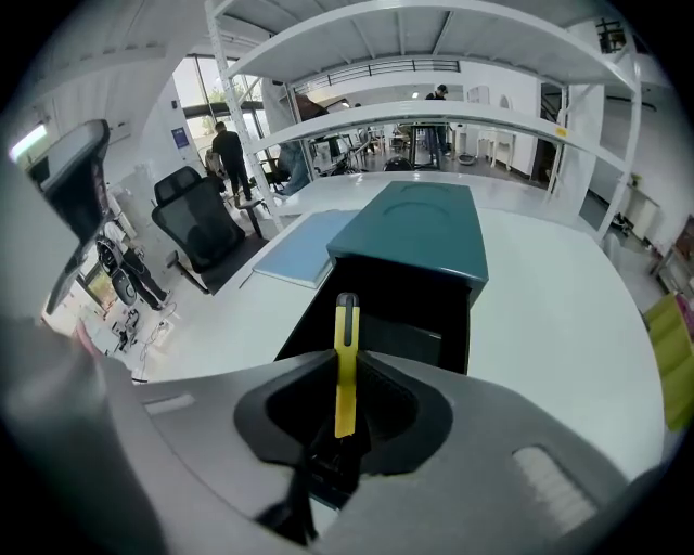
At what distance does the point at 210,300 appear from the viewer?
0.797ft

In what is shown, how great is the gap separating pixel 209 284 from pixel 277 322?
104.8cm

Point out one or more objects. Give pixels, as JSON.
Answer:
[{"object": "open black tray", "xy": [401, 308]}]

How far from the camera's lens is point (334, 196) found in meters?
0.81

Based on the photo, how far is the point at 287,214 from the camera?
0.85m

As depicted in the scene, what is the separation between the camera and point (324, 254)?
10.18 inches

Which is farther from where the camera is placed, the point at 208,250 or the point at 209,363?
the point at 208,250

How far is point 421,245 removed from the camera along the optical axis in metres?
0.15

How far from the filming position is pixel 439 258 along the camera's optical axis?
131 millimetres

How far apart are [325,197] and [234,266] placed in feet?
2.40

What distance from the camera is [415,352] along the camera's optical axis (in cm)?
15.2

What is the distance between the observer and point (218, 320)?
211mm

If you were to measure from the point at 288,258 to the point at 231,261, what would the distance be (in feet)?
3.33

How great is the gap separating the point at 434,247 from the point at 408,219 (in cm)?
5.7

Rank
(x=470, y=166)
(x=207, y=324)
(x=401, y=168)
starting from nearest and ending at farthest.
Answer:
1. (x=207, y=324)
2. (x=401, y=168)
3. (x=470, y=166)

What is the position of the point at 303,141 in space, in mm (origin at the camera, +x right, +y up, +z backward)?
(-311, 933, -963)

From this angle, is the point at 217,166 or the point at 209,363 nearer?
the point at 209,363

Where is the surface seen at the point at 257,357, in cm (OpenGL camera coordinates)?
(-10.3, -9.7, -16.4)
